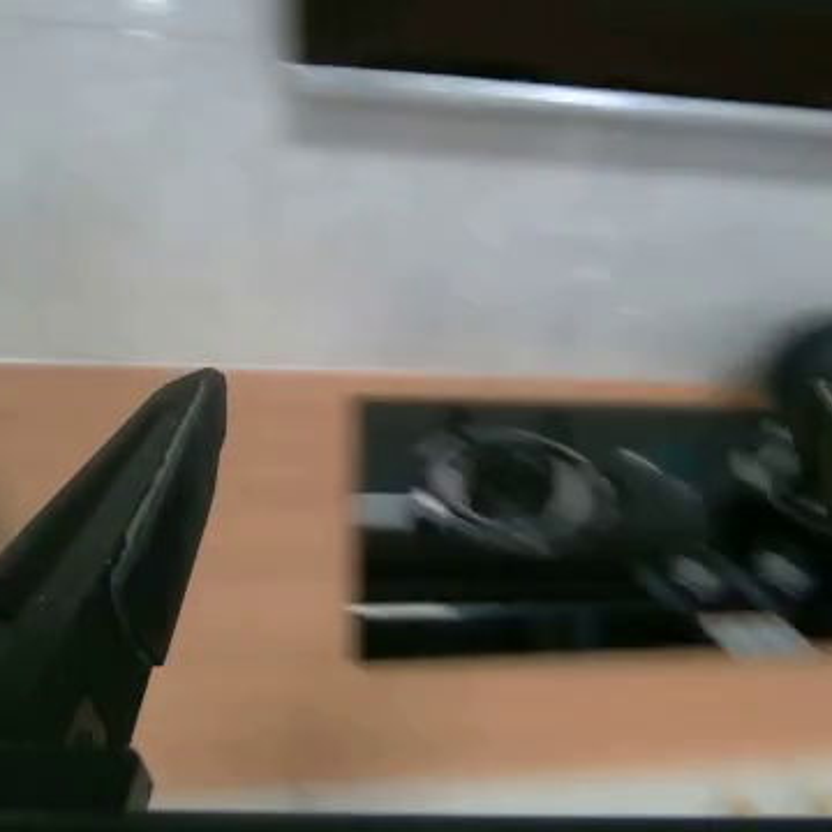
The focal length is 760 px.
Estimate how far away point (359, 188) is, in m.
0.81
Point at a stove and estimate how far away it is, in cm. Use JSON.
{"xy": [567, 530], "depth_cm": 71.0}
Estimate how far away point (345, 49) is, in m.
0.65
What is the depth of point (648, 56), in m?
0.68
